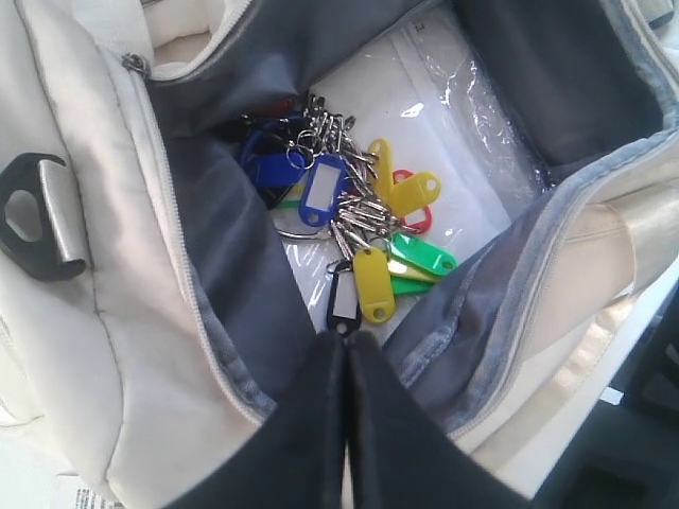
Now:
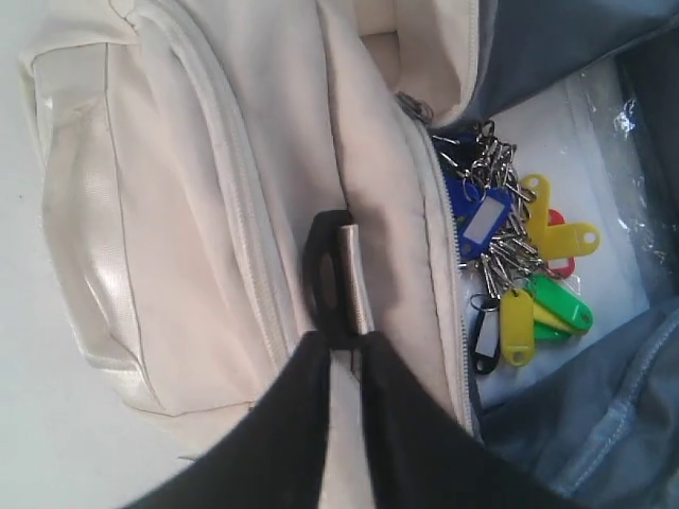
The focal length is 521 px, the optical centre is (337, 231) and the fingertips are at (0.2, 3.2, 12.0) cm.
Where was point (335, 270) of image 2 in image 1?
[39, 207]
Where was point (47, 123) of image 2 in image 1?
out of view
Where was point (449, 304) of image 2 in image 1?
[166, 226]
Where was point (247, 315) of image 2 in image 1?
out of view
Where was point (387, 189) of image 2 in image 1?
[90, 129]
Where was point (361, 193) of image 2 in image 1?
[71, 139]
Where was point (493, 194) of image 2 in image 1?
[324, 160]
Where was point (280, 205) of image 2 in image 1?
out of view
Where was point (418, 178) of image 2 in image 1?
[123, 117]
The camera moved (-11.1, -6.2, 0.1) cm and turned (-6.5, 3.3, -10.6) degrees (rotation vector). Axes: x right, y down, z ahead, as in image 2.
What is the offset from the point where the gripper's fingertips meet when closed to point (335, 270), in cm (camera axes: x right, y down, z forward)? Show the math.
Same point in image 1: (39, 207)
Lens distortion: small
Corrected for the turn = (39, 207) rotated by (6.5, -3.3, 10.6) degrees = (8, 85)
Disparity in x = 8 - 335 = -327 px
Pixels from centre = 8 - 337 = -329 px
Depth = (focal length × move right - pixels from centre × move ahead) / disparity = (521 × (-11.1) - (-329) × 0.1) / (-327) = (-5783.1 - (-32.9)) / (-327) = -5750.2 / (-327) = 17.6 cm
Right of the camera = (x - centre x) × depth / focal length = (335 - 337) × 17.6 / 521 = -0.1 cm
Down from the camera = (y - centre y) × depth / focal length = (270 - 231) × 17.6 / 521 = 1.3 cm
Offset = (right, down, depth) - fingertips = (-0.1, 1.3, 17.6) - (0.2, 3.2, 12.0) = (-0.3, -1.9, 5.6) cm
Between the fingers? no
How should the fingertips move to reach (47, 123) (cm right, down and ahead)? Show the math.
Same point in image 1: out of view, so can't triangulate
Estimated depth ≈ 28.3 cm
Right of the camera ≈ -15.6 cm
Down from the camera ≈ -5.8 cm
Offset = (right, down, depth) - fingertips = (-15.6, -5.8, 28.3) - (0.2, 3.2, 12.0) = (-15.8, -9.0, 16.3) cm
Between the fingers? no
